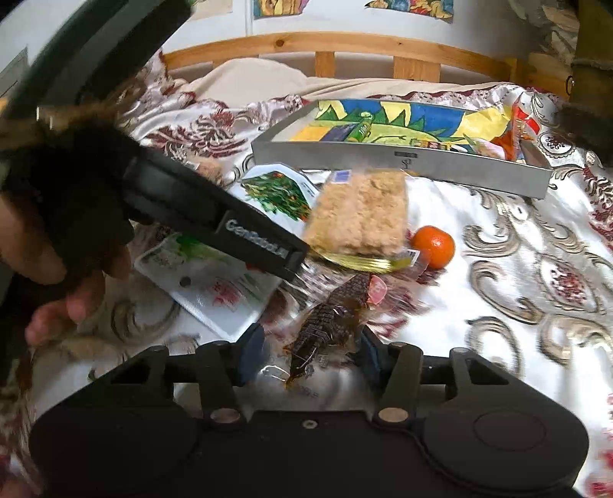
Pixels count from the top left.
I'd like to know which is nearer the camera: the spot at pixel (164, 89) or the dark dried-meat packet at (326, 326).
the dark dried-meat packet at (326, 326)

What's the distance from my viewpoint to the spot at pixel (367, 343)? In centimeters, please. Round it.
roughly 11 centimeters

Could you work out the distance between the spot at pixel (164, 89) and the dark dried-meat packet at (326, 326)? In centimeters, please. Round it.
roughly 61 centimeters

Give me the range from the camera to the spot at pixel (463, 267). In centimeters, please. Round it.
roughly 19 centimeters

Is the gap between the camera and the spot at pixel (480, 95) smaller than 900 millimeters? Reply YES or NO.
YES

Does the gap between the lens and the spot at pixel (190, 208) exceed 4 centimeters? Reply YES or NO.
YES

